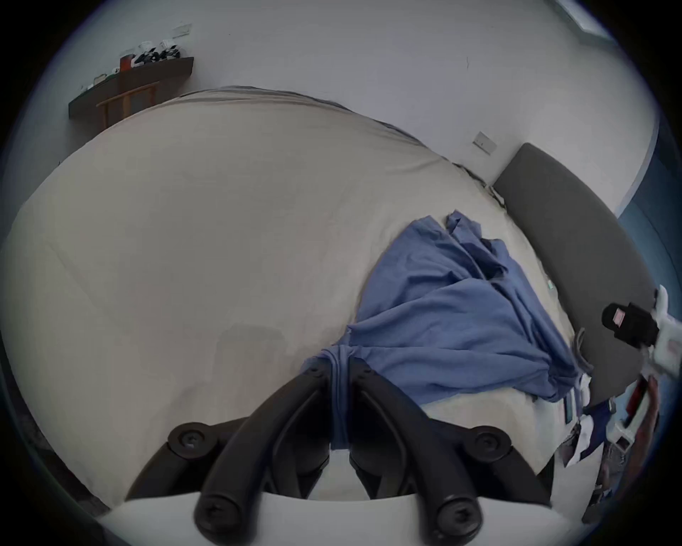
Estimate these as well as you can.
What distance separates the spot at pixel (421,166) from the spot at pixel (351,407) (cm)? Tell me briefly. Around 73.3 centimetres, point to point.
What depth does the camera see the spot at pixel (432,145) at (cm)? Tell me briefly. Its depth is about 104.3 centimetres.
How much larger is the depth of the spot at pixel (431,265) than that of the spot at pixel (351,407) (cm)? Tell me briefly. Roughly 16.7 centimetres farther from the camera.
The spot at pixel (200,288) — depth (cm)? Tell me briefly. 14.5 centimetres, roughly.
Work out how far the spot at pixel (195,123) is from the camera's viewpoint. [cm] Tell me briefly. I'd say 32.1 centimetres.
